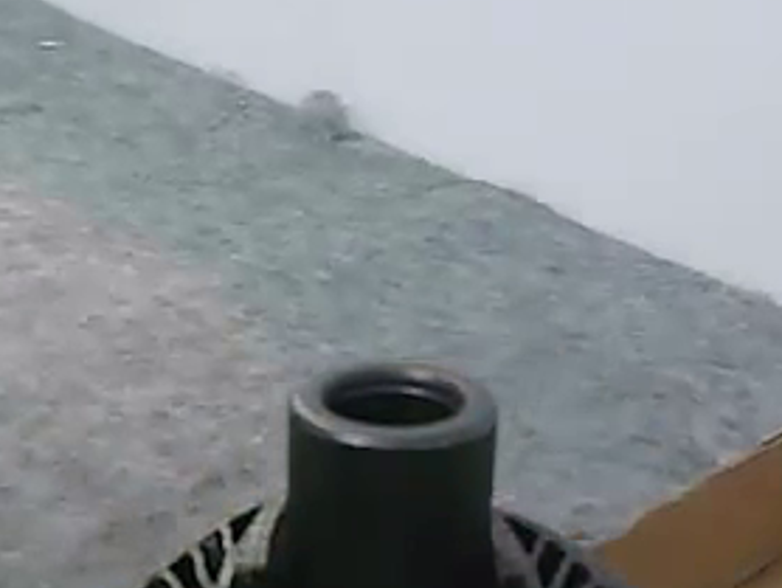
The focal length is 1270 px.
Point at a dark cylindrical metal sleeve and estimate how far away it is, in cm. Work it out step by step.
Position in the image: (381, 566)
Edges: (277, 578), (493, 578)
Apparent size = 493 - 277 = 216 px
Actual size ≈ 1.9 cm
Depth = focal length × actual size / apparent size = 1270 × 1.9 / 216 = 11.2 cm
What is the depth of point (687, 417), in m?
0.364
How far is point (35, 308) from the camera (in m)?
0.365
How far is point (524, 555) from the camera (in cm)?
11.3
